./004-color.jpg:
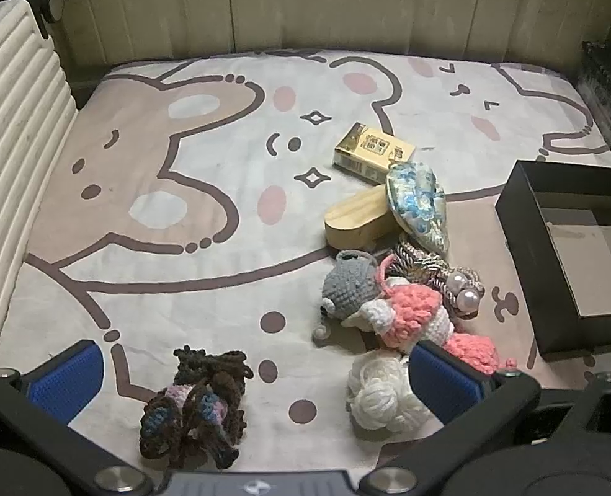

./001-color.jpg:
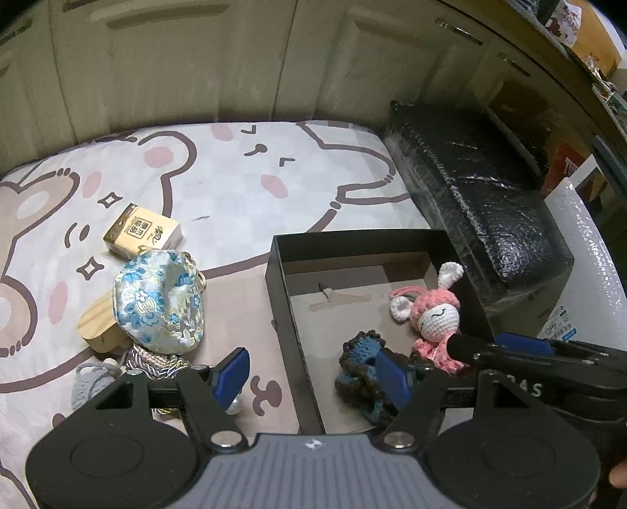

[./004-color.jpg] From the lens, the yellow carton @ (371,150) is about 47.9 centimeters away.
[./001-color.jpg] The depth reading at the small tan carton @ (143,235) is 26.2 centimeters.
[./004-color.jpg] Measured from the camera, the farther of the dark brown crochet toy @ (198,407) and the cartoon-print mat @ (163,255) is the cartoon-print mat.
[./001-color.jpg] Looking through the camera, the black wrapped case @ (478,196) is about 34.8 centimeters away.
